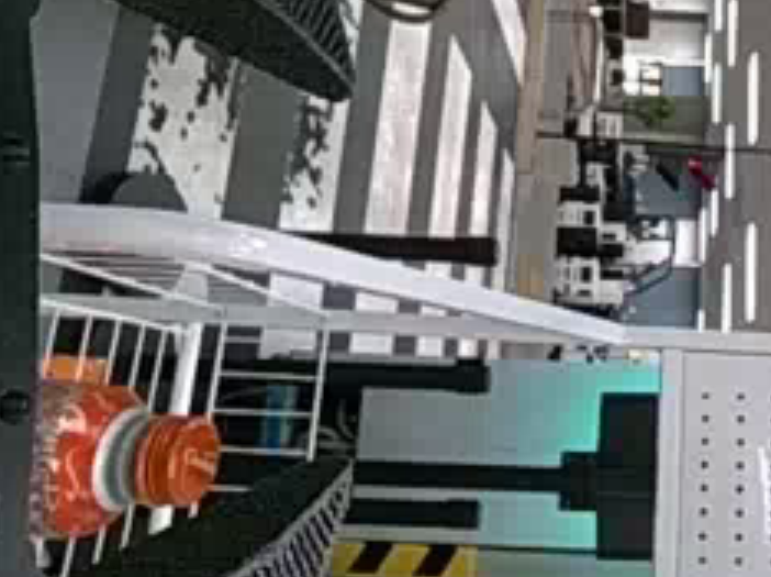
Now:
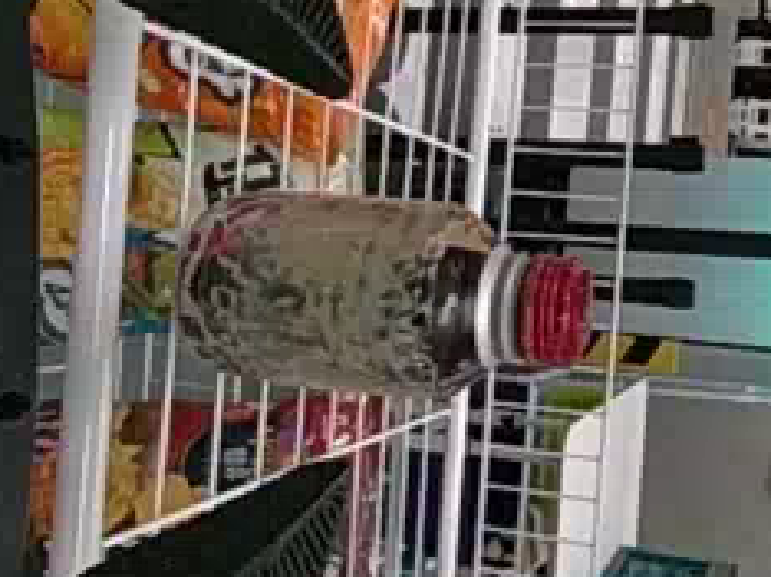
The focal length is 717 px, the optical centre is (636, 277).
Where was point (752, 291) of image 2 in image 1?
hidden
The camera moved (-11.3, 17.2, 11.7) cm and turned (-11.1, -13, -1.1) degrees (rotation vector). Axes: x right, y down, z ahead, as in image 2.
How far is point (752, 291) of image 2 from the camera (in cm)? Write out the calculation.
In image 1: hidden, so can't triangulate
Depth ≈ 214.2 cm
